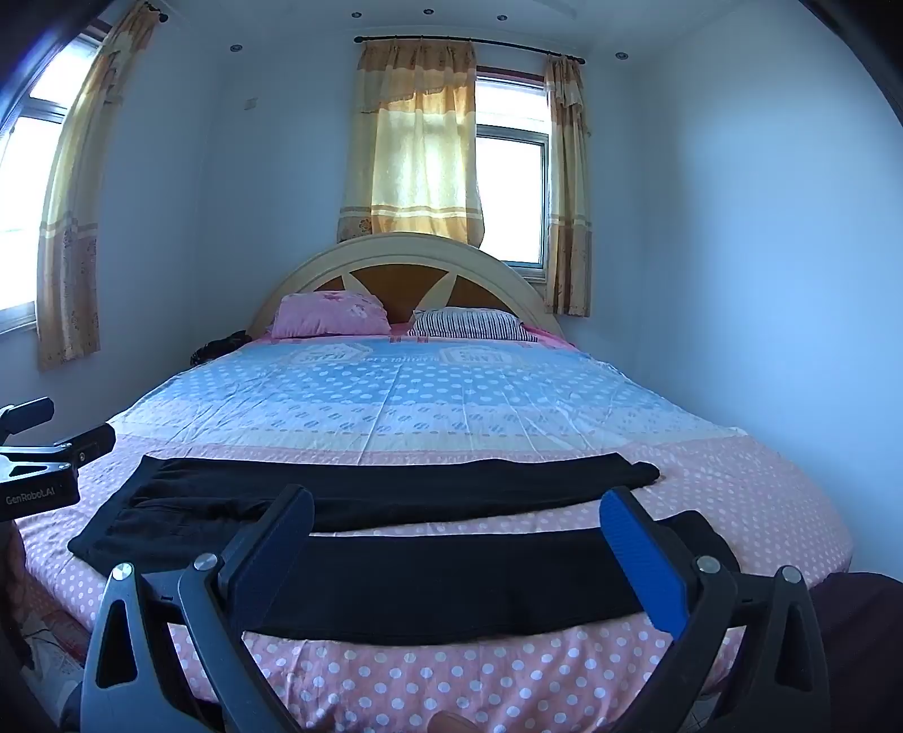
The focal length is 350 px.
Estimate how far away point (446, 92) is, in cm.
160.7
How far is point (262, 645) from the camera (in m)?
0.21
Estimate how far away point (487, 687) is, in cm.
19.8
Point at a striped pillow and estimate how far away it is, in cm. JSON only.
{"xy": [450, 322], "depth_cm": 169.8}
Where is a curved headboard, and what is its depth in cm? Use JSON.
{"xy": [409, 270], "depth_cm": 188.6}
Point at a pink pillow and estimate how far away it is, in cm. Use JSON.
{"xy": [324, 311], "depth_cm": 151.5}
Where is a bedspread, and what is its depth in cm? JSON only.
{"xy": [318, 400], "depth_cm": 77.2}
